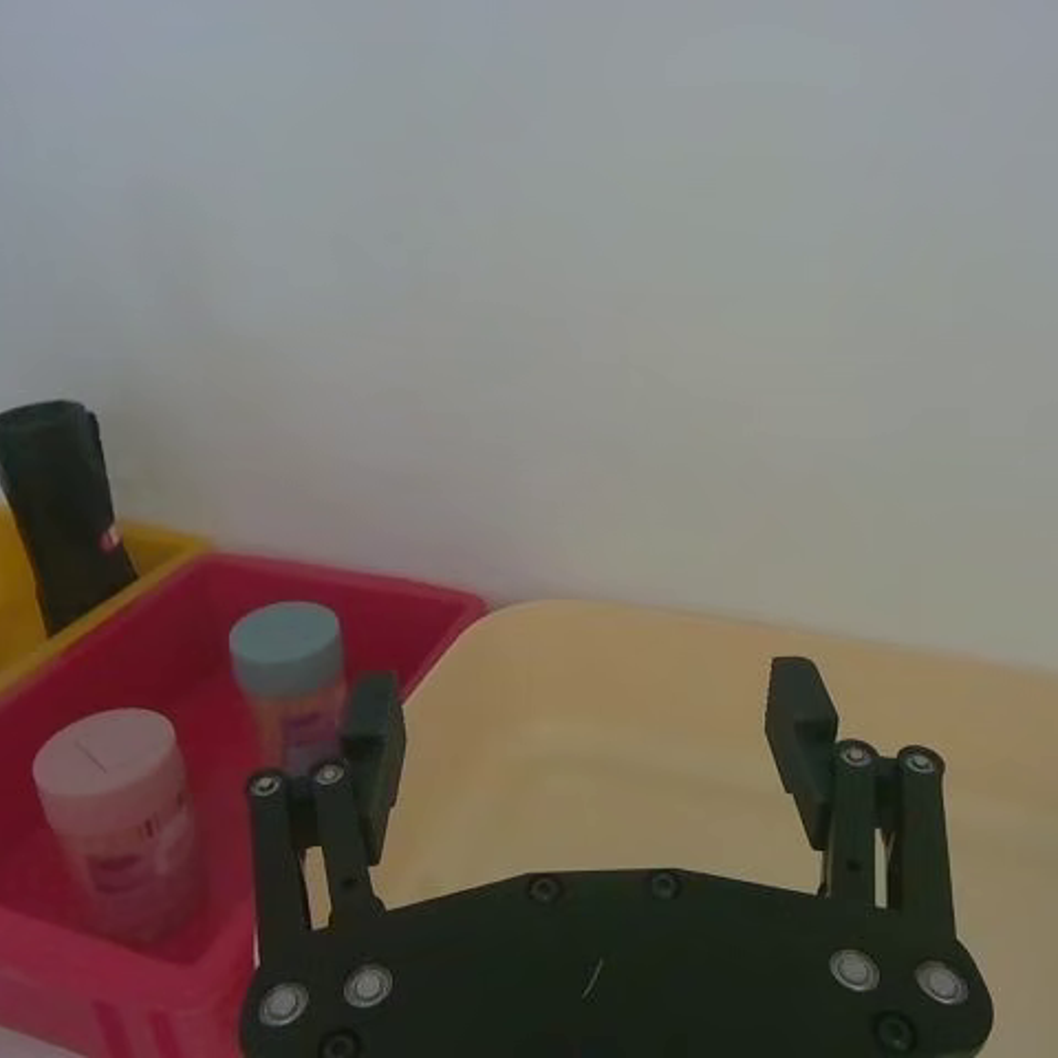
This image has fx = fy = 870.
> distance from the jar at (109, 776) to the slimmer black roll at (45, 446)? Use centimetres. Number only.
18.6
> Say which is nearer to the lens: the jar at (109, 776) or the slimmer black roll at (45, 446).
jar
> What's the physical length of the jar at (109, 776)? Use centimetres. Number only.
9.0
